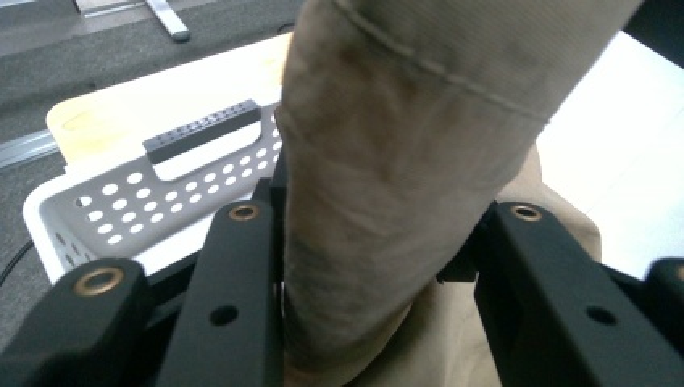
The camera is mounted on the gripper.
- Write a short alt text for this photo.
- A robot gripper's dark jaws around a bunched piece of tan fabric.
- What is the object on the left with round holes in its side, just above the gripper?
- A white and grey plastic basket
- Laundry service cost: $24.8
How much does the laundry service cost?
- $24.8
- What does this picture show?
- It shows a close-up view past black gripper parts of some brownish cloth with a stitched seam, with a plastic container full of holes behind it.
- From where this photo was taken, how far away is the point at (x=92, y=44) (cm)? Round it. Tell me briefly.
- Looks like 127 cm.
